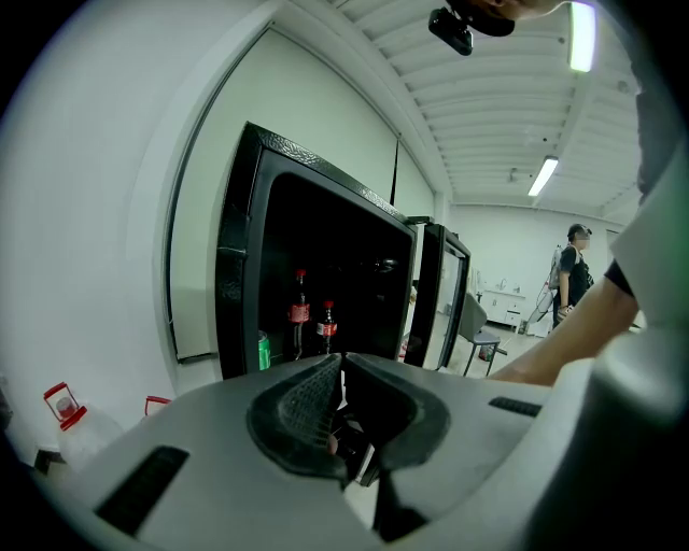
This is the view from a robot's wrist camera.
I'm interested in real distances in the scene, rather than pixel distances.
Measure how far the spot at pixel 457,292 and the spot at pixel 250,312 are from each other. 0.665 meters.
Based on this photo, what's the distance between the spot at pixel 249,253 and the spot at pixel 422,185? 2.997 meters.
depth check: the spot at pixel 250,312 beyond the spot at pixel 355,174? Nope.
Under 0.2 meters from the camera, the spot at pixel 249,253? Yep.
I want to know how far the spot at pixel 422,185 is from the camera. 2.338 meters.
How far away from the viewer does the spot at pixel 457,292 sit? 0.545 meters.
